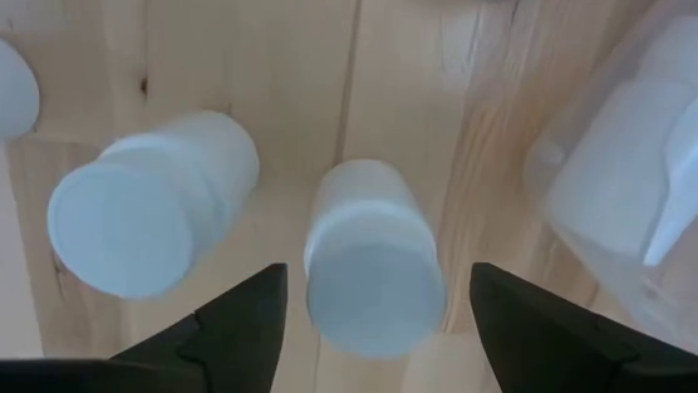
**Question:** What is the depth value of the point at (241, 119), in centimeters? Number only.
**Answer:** 15.6

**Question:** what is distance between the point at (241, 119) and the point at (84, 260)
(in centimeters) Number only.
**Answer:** 7.8

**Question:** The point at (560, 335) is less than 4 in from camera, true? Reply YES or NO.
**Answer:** YES

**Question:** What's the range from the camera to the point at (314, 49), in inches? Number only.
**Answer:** 5.8

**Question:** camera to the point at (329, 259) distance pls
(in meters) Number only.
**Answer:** 0.099

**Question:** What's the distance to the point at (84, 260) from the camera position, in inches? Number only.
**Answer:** 3.8

